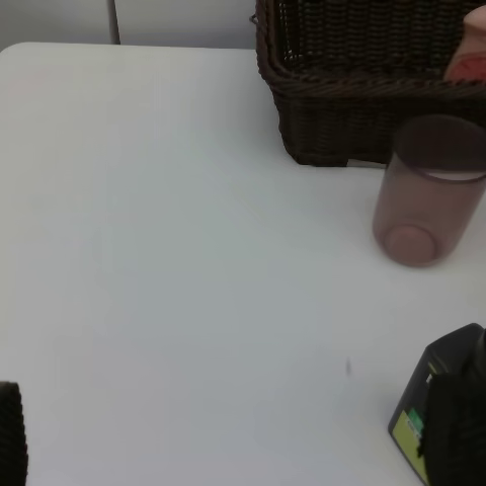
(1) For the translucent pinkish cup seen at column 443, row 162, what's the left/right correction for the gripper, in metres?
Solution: right 0.152 m
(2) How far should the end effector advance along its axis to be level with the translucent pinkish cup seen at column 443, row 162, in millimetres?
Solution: 290 mm
